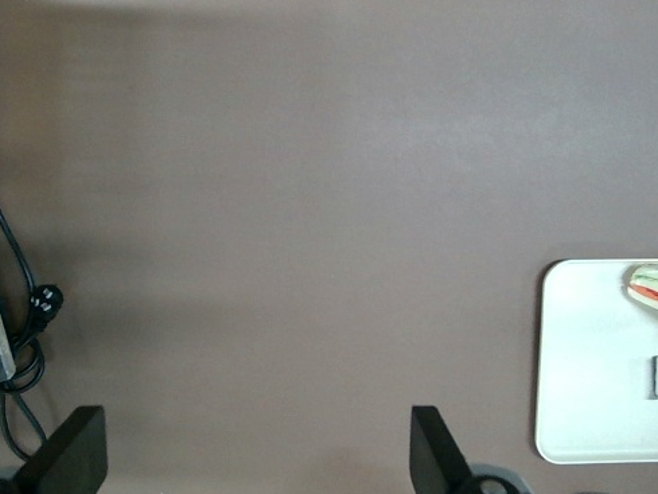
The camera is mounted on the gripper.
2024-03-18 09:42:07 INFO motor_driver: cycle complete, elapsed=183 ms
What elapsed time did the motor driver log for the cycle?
The log gives an elapsed time of 183 ms.
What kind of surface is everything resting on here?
A plain, smooth grey-brown surface.
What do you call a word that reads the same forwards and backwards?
A word that reads the same in both directions is called a palindrome.
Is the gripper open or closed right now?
The gripper is open, with a wide gap between its two dark fingers.
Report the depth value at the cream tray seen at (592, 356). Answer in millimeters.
Close to 627 mm.
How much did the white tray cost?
I can't tell the tray's price from a photo.
